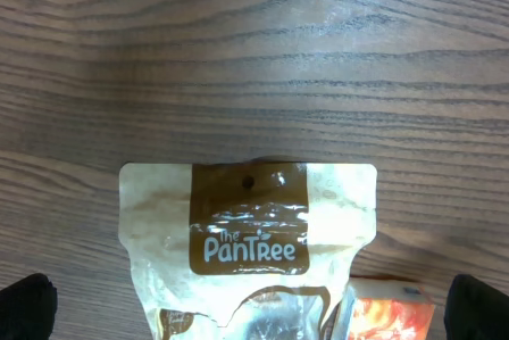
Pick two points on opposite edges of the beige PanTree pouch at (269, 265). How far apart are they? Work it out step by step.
Actual span: about 13.4 cm
Opposite edges: (131, 265), (350, 265)
Span in pixels = 350 - 131 = 219 px
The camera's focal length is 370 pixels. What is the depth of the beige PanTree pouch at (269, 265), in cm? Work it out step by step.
Distance = focal length * actual span / span in pixels = 370 * 13.4 / 219 = 22.6 cm
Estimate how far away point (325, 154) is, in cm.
22.1
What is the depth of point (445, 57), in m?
0.20
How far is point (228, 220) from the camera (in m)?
0.21
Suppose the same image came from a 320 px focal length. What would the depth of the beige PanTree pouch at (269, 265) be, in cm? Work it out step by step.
Distance = focal length * actual span / span in pixels = 320 * 13.4 / 219 = 19.6 cm
